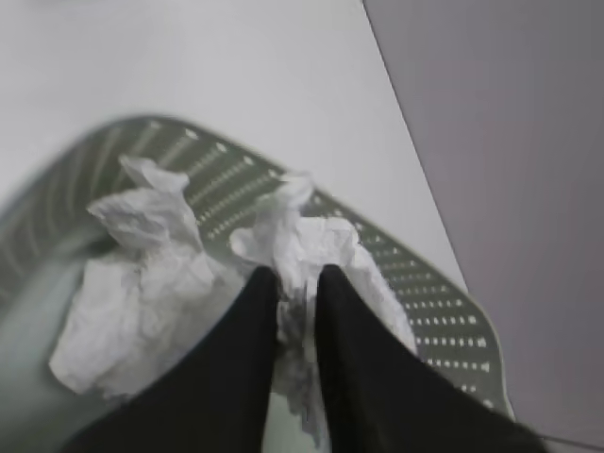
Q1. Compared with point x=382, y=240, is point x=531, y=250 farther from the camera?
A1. yep

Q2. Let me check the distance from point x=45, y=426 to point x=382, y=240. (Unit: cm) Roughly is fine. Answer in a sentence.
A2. My estimate is 15 centimetres.

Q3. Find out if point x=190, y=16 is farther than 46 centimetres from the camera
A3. nope

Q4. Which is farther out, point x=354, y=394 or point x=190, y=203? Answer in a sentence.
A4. Point x=190, y=203 is farther.

